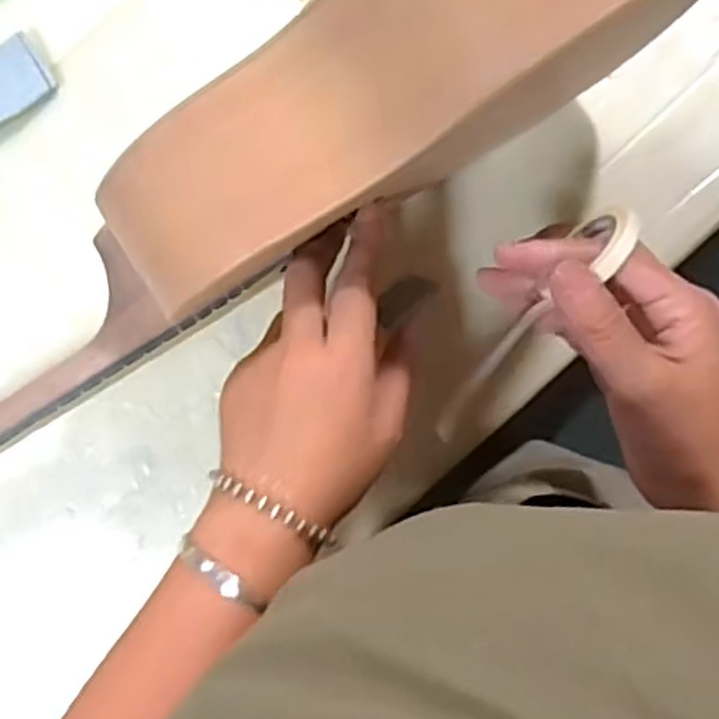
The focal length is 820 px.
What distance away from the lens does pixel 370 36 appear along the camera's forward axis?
0.289 meters

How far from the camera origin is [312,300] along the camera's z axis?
1.175 feet

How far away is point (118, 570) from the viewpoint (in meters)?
0.458

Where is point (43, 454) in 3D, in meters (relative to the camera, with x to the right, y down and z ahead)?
(-0.178, 0.054, 0.451)

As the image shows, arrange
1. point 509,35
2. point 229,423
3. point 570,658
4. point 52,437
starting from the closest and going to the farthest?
point 570,658 < point 509,35 < point 229,423 < point 52,437

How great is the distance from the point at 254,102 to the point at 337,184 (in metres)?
0.044

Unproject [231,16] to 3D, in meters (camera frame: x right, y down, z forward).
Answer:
(-0.076, -0.202, 0.469)

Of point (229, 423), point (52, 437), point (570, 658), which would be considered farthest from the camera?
point (52, 437)

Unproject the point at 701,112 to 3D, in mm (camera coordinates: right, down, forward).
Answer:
(190, -139, 476)

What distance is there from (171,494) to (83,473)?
51mm

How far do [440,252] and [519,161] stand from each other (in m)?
0.069

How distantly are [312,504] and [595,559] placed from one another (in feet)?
0.445

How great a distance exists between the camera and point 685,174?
1.555 feet

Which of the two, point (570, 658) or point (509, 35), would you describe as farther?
point (509, 35)

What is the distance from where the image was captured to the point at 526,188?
0.473m

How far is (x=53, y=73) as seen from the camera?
0.457 metres

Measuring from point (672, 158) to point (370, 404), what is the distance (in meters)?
0.244

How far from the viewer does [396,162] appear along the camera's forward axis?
0.304 m

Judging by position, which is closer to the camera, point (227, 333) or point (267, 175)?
point (267, 175)

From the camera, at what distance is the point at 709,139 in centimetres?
47.6

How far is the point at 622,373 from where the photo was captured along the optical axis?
307 mm

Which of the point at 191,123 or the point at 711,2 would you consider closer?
the point at 191,123

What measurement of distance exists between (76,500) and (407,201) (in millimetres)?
254
